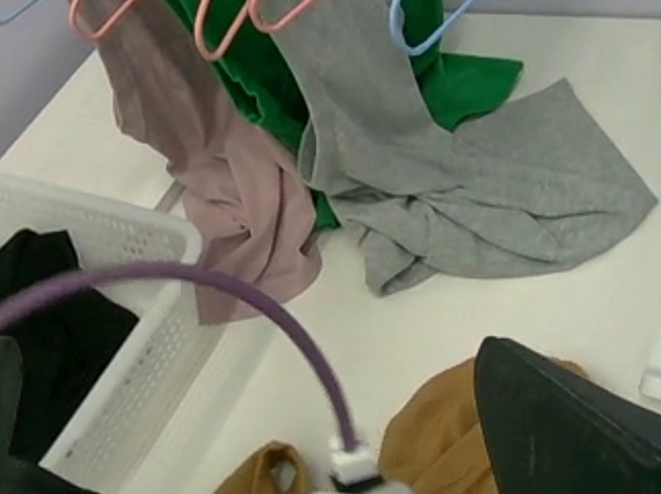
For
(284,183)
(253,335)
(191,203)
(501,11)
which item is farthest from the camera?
(501,11)

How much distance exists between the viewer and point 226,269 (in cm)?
73.3

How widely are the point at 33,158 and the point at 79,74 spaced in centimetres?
16.0

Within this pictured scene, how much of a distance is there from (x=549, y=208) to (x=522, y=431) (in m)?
0.595

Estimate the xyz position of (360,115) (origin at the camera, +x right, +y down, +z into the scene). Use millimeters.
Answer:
(23, -106, 654)

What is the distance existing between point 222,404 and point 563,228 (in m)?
0.319

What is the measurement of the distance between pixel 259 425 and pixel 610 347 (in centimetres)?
27.5

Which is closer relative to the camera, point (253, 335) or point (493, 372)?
point (493, 372)

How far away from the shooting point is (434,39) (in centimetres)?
76.8

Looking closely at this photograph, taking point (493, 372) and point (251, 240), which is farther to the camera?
point (251, 240)

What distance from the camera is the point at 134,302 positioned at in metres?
0.762

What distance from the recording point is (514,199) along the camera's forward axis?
0.709m

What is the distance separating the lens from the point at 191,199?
815 mm

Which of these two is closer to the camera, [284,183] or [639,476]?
[639,476]

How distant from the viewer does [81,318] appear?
72.1cm

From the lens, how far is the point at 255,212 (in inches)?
30.02

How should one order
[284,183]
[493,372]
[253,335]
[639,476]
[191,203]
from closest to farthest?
1. [639,476]
2. [493,372]
3. [253,335]
4. [284,183]
5. [191,203]

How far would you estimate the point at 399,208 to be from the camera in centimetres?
68.2

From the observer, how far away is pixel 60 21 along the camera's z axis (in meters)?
1.089

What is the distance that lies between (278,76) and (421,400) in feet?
0.936

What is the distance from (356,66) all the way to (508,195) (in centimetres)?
18.3

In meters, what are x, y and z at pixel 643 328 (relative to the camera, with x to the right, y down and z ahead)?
(0.230, 0.061, 0.616)

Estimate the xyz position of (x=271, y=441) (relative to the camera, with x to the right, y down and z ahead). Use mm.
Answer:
(-43, 140, 577)
